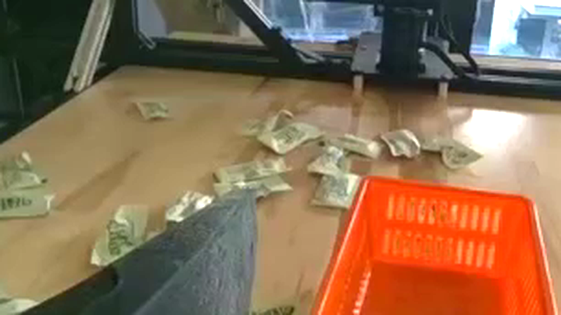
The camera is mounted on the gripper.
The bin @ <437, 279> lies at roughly 39.3 cm from the camera.
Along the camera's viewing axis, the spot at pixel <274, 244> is 43.3 cm out.
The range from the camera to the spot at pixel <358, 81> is 72.7 cm.
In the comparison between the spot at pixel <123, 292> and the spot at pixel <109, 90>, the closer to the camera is the spot at pixel <123, 292>.
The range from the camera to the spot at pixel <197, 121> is 63.1 cm.
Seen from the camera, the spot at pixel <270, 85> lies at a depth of 73.6 cm.
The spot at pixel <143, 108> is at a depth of 65.5 cm.
